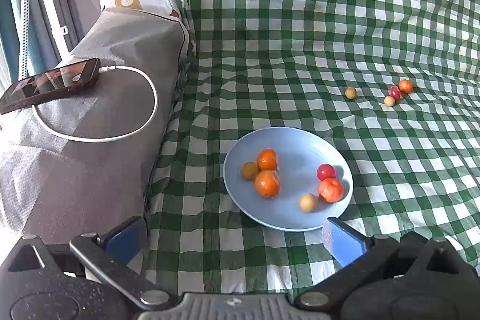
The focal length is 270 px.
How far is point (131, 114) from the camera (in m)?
0.320
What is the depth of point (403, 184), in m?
0.393
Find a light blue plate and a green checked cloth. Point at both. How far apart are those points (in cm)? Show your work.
Light blue plate: pixel (301, 151), depth ≈ 43.5 cm
Green checked cloth: pixel (301, 7), depth ≈ 59.8 cm
Gap in the image plane ≈ 37.0 cm
Depth gap = 59.8 − 43.5 = 16.3 cm
Total distance = √(gap in the image plane² + depth gap²) = √(37.0² + 16.3²) = 40.4 cm
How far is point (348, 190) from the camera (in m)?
0.367
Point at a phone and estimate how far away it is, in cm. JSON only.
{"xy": [54, 84], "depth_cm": 27.8}
